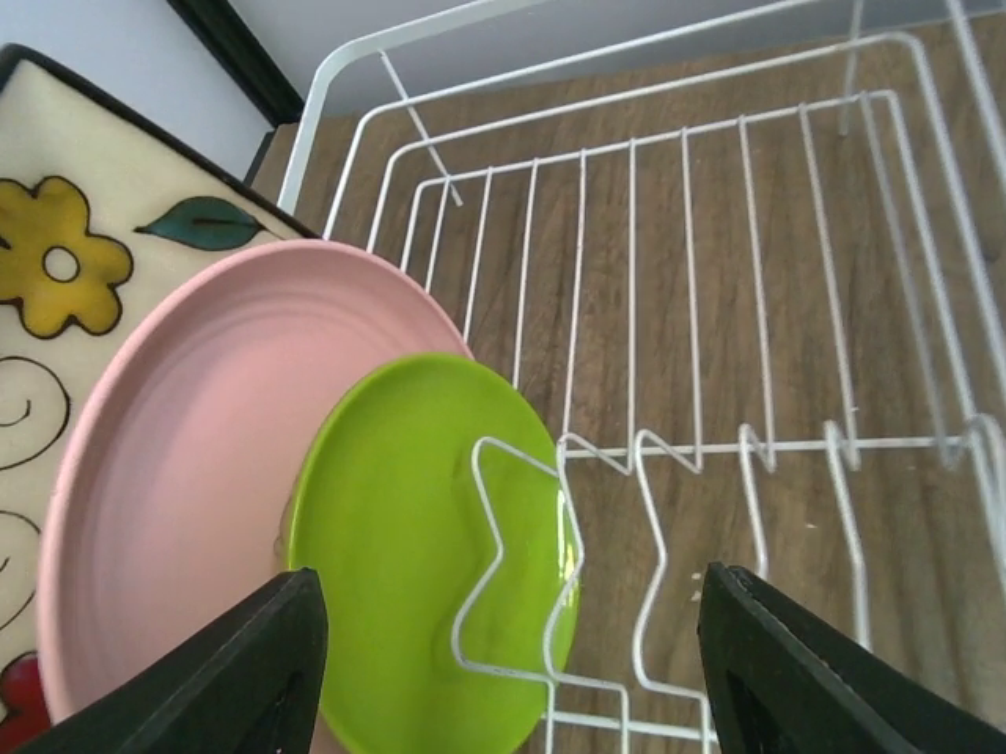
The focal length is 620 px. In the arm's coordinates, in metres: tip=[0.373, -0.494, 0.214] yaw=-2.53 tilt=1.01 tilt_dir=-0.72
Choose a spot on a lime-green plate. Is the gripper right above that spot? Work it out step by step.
Lime-green plate: at (415, 550)
Where the gripper would land: (681, 687)
Error right in the picture: about -0.074 m
Error up in the picture: about 0.041 m
Picture right, in the arm's axes = (cos(yaw), sin(yaw)) = (cos(-2.53), sin(-2.53)) = (-0.819, -0.574)
Picture up, in the arm's axes = (-sin(yaw), cos(yaw)) = (0.574, -0.819)
Move = error right * picture right + error up * picture up = -0.074 * (-0.819, -0.574) + 0.041 * (0.574, -0.819) = (0.084, 0.009) m
New position = tip + move = (0.373, -0.494) + (0.084, 0.009) = (0.457, -0.485) m
Distance to move = sqrt(0.084^2 + 0.009^2) = 0.084 m
Lined up (within 0.02 m)? 0.084 >= 0.02, so no
